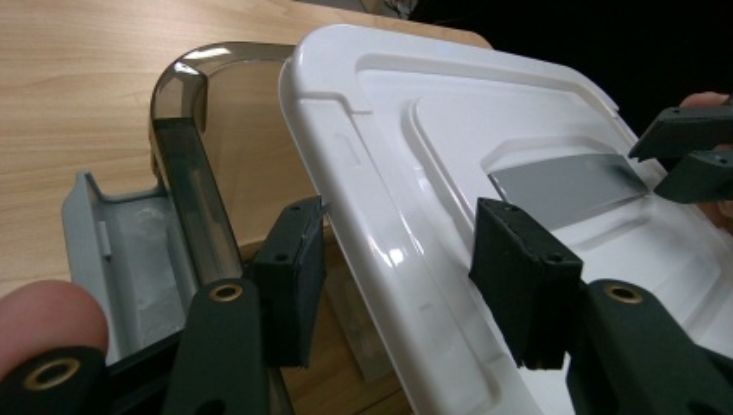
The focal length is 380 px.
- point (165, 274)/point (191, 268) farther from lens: point (165, 274)
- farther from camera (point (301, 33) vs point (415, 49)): point (301, 33)
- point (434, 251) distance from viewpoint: 10.8 cm
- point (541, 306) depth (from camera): 7.1 cm
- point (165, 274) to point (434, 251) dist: 7.6 cm
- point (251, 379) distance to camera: 5.2 cm
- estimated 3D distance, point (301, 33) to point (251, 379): 38.0 cm
